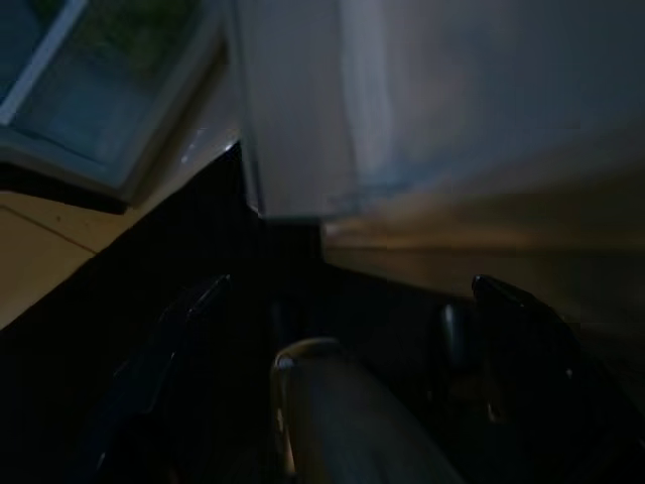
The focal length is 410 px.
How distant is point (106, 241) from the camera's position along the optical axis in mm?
705

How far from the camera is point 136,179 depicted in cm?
64.2

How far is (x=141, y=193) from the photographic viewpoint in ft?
2.157

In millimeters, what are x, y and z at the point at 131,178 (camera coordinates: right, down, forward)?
(-305, -97, 634)

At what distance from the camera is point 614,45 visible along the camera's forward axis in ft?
0.325

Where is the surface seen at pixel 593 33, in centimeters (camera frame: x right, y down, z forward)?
(6.5, -5.1, 10.0)

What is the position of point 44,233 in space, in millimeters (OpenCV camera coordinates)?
(-484, -13, 694)

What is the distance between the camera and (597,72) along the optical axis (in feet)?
0.342

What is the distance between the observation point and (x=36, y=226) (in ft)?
2.276

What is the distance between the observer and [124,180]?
615mm

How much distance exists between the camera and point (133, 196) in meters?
0.655

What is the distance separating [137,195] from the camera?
0.657 m
